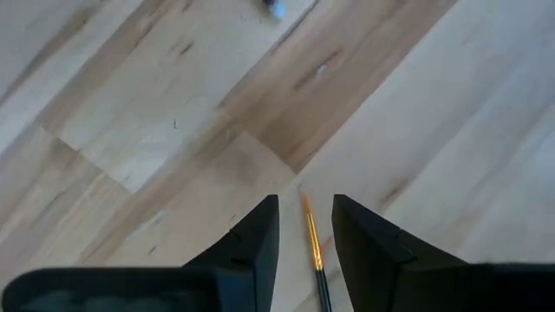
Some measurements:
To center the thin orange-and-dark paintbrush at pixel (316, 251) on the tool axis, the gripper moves 0.4 centimetres to the right and 3.0 centimetres down.
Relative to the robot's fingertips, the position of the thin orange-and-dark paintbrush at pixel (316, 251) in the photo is lower.
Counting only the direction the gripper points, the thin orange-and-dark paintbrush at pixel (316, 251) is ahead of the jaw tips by 0.9 centimetres.
